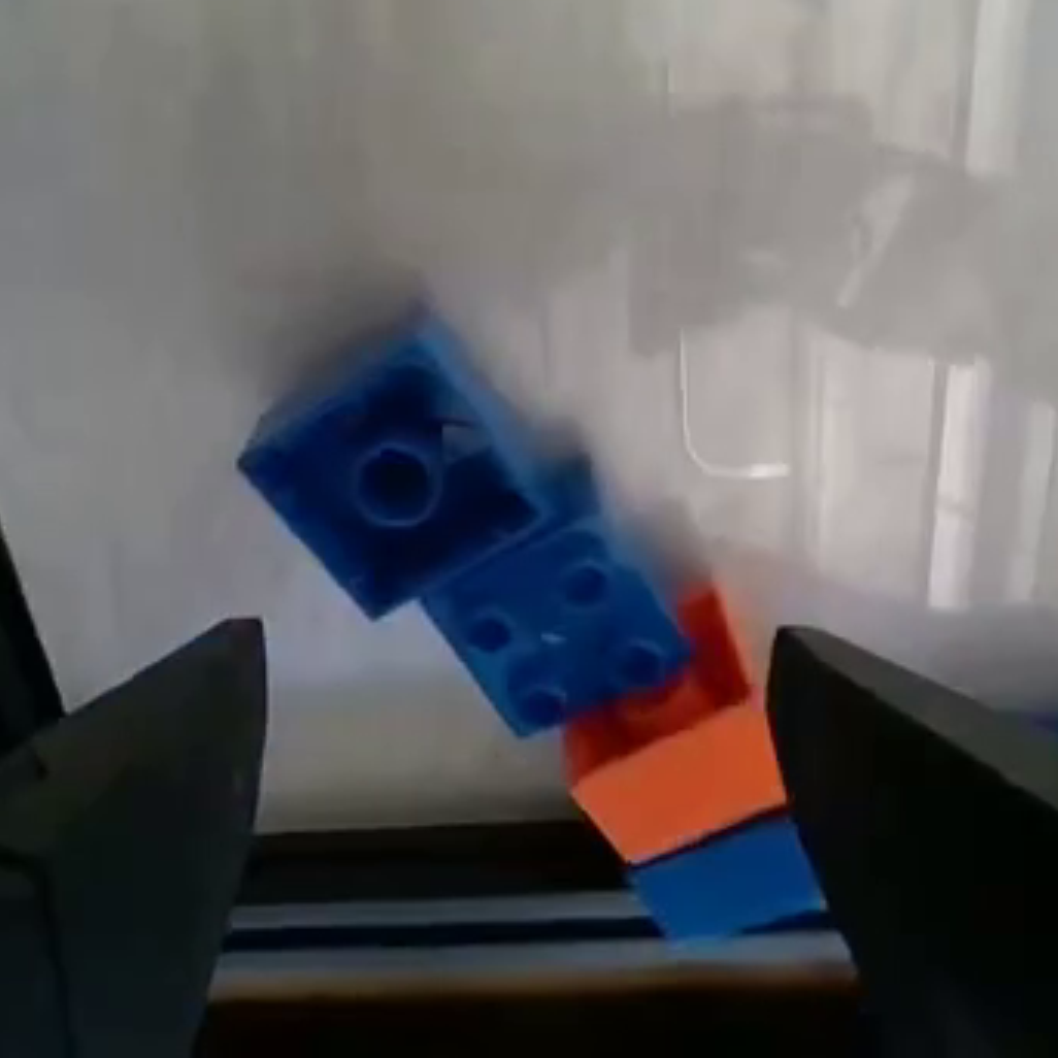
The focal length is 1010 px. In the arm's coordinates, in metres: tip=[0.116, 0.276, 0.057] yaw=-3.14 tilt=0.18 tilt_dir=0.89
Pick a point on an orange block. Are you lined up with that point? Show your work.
Orange block: pixel (672, 768)
Where the gripper would land: (531, 531)
Offset right in the picture ≈ 0.022 m
Offset up in the picture ≈ -0.033 m
Picture right, in the arm's axes = (cos(yaw), sin(yaw)) = (cos(-3.14), sin(-3.14)) = (-1.000, -0.002)
Picture up, in the arm's axes = (-sin(yaw), cos(yaw)) = (0.002, -1.000)
Move = offset right × picture right + offset up × picture up = 0.022 × (-1.000, -0.002) + (-0.033) × (0.002, -1.000) = (-0.022, 0.033) m
New position = tip + move = (0.116, 0.276) + (-0.022, 0.033) = (0.094, 0.309) m
Distance to move = √((-0.022)² + 0.033²) = 0.040 m
Lined up (within 0.02 m)? 0.040 ≥ 0.02, so no
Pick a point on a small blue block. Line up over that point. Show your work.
Small blue block: pixel (728, 886)
Where the gripper would land: (531, 531)
Offset right in the picture ≈ 0.033 m
Offset up in the picture ≈ -0.056 m
Picture right, in the arm's axes = (cos(yaw), sin(yaw)) = (cos(-3.14), sin(-3.14)) = (-1.000, -0.002)
Picture up, in the arm's axes = (-sin(yaw), cos(yaw)) = (0.002, -1.000)
Move = offset right × picture right + offset up × picture up = 0.033 × (-1.000, -0.002) + (-0.056) × (0.002, -1.000) = (-0.033, 0.056) m
New position = tip + move = (0.116, 0.276) + (-0.033, 0.056) = (0.083, 0.332) m
Distance to move = √((-0.033)² + 0.056²) = 0.065 m
Lined up already (within 0.02 m)? 0.065 ≥ 0.02, so no
